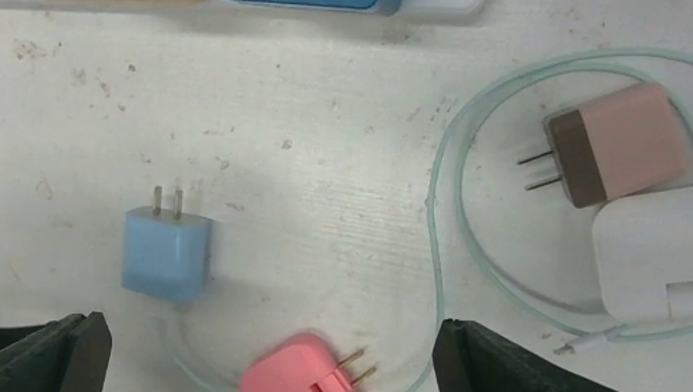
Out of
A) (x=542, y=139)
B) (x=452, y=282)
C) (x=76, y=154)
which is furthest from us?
(x=76, y=154)

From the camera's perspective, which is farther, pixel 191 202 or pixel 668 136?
pixel 191 202

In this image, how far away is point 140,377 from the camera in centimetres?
36.4

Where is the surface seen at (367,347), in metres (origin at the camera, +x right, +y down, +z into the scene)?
(0.011, 0.083, 0.330)

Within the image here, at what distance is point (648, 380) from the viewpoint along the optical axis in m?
0.31

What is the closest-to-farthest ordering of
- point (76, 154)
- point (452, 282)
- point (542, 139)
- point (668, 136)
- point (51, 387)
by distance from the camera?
point (51, 387)
point (668, 136)
point (542, 139)
point (452, 282)
point (76, 154)

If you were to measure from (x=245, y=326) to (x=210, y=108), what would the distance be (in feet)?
0.41

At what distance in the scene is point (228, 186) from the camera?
32.6 cm

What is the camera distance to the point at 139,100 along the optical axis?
12.80 inches

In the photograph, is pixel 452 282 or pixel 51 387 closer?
pixel 51 387

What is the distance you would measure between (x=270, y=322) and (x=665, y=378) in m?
0.20

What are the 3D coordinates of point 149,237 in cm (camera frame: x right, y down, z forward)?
(-10.4, 2.2, 31.1)

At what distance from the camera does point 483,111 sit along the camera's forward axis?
11.61 inches

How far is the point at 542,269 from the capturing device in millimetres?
304

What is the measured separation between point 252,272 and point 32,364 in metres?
0.23

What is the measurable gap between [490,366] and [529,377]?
0.01 metres

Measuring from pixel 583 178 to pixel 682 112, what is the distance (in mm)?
52

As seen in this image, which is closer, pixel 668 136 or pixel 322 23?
pixel 668 136

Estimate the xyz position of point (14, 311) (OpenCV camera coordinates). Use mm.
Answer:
(-218, 75, 372)

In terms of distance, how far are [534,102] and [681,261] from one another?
0.09 m

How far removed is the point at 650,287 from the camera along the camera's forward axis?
0.894 ft

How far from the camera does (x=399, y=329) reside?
0.33 meters

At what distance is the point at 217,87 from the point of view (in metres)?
0.32
